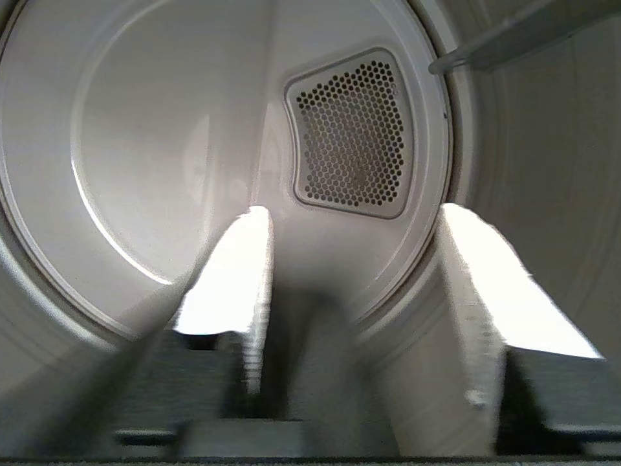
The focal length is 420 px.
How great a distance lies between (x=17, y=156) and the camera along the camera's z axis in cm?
51.1

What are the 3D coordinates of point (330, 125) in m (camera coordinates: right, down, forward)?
(0.028, -0.147, 0.580)

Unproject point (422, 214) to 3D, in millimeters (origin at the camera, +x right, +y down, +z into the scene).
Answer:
(157, -26, 588)

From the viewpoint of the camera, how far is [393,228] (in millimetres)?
610

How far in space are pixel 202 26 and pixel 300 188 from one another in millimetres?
243

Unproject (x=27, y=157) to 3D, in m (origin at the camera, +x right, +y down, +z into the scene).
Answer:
(-0.345, -0.092, 0.520)

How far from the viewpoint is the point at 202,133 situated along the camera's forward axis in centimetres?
57.7

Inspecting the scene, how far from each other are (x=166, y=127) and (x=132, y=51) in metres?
0.102

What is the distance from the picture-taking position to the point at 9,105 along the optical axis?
1.654 ft

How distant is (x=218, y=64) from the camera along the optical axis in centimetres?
55.9

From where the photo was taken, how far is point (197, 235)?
59.6cm

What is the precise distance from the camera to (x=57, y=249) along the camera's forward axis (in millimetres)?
539

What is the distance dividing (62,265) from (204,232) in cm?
18.1

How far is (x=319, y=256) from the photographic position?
0.598 m

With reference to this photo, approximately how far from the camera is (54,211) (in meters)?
0.540

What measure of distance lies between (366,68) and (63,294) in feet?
1.597

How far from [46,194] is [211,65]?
267mm

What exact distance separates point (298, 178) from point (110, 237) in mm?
268
